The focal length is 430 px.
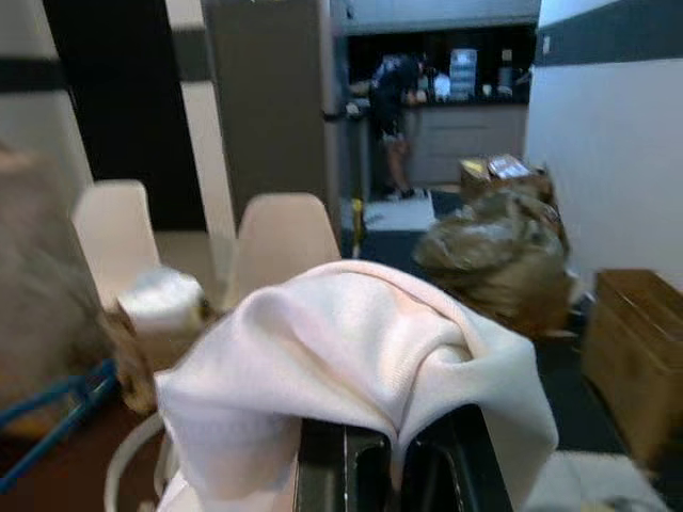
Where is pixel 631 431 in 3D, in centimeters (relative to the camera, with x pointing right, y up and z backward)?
(62.5, -39.4, -91.8)

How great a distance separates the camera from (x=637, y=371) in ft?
2.988

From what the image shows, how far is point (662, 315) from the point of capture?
931mm

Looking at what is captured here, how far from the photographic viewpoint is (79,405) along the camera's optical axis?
51.5 centimetres

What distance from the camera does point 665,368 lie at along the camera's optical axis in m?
0.874

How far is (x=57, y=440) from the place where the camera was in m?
0.468

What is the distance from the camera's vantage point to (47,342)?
495 millimetres

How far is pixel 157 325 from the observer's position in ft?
1.677

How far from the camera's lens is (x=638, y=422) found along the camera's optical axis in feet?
2.983

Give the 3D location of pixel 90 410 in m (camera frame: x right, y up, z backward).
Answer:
(-0.297, -0.194, -0.514)

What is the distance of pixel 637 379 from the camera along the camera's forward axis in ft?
2.987
